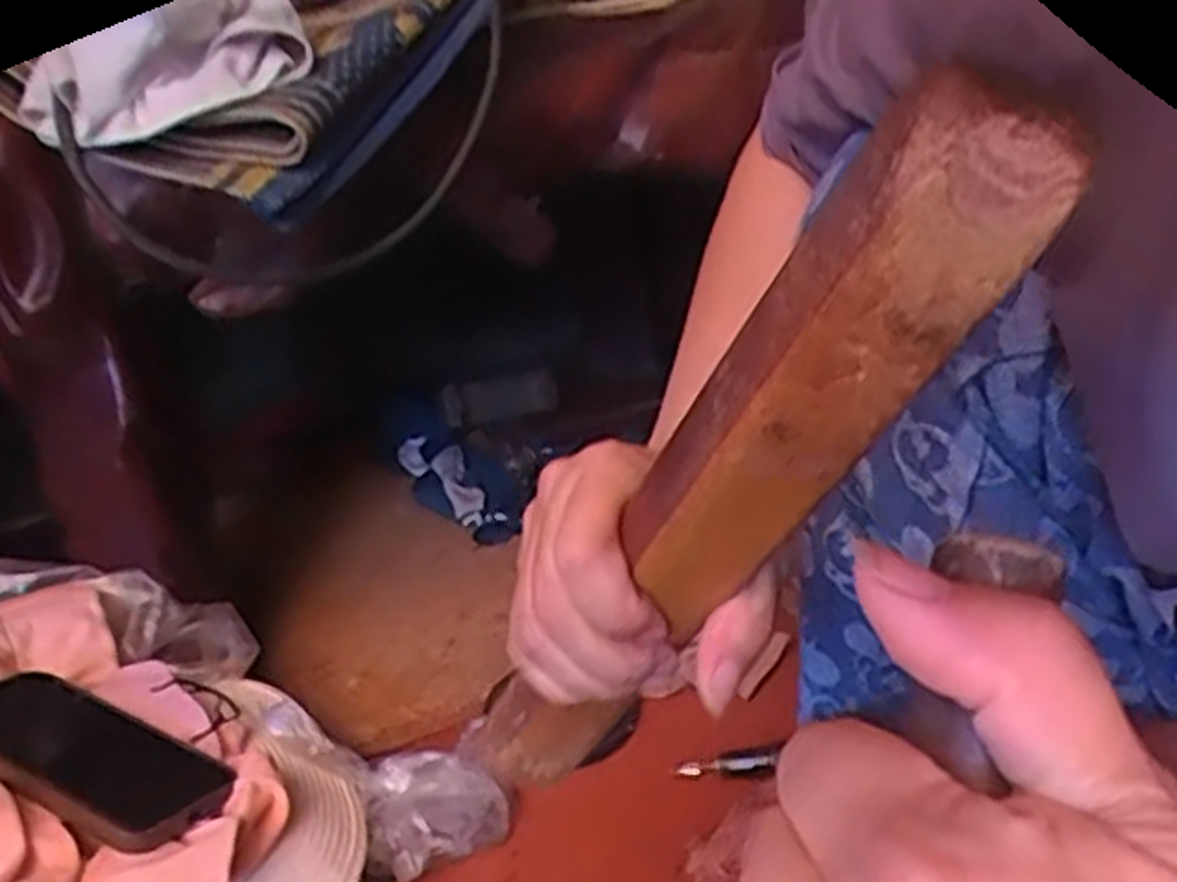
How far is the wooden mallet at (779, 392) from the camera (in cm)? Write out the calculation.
Edge pixels: (1021, 100), (547, 783)
Physical span ≈ 23.5 cm
Apparent span = √((1021 - 547)² + (783 - 100)²) = 831 px
Focal length ≈ 1070 px
Distance from the camera = focal length × physical span / apparent span = 1070 × 23.5 / 831 = 30.3 cm
